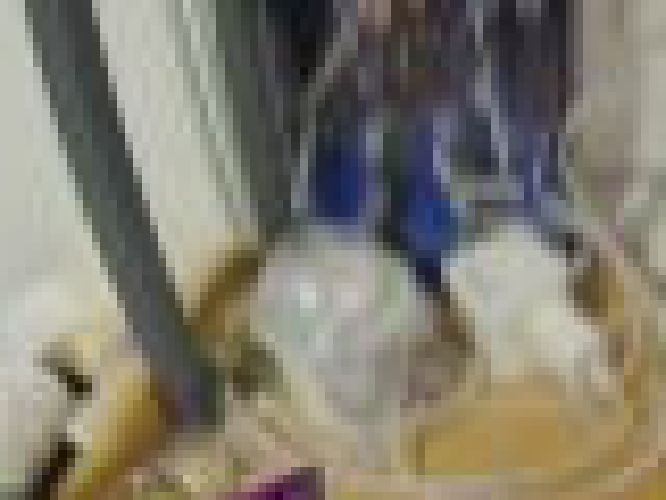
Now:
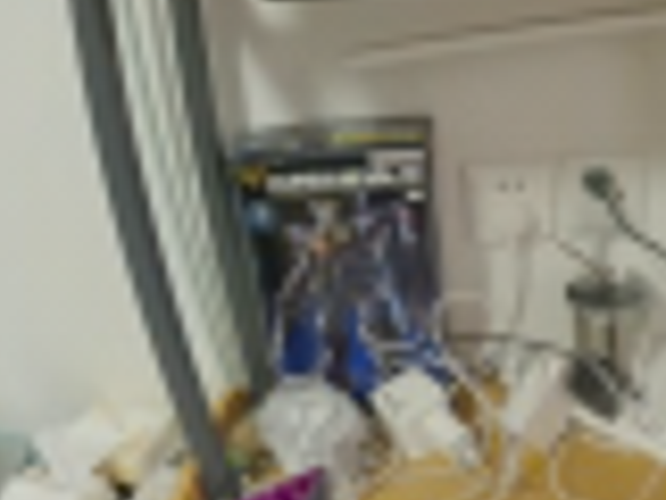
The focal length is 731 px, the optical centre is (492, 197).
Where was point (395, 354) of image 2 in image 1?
[488, 202]
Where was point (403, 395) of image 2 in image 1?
[497, 272]
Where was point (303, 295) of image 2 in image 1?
[347, 95]
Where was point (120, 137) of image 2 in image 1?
out of view
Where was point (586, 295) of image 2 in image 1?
out of view
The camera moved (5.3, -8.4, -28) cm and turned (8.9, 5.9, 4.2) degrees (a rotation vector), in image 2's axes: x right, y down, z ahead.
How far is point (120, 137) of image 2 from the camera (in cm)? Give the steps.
Match in image 1: out of view, so can't triangulate
Depth ≈ 49.3 cm
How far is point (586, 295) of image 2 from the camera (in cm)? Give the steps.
Match in image 1: out of view, so can't triangulate
Depth ≈ 73.0 cm
